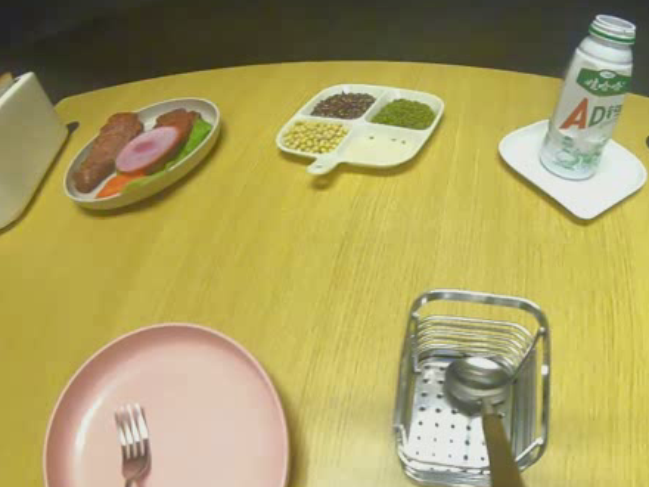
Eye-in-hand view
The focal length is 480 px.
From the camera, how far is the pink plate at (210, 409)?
Approximately 327mm.
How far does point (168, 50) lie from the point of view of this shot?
About 763mm.
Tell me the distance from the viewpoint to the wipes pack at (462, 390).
I can't find the wipes pack in this picture.
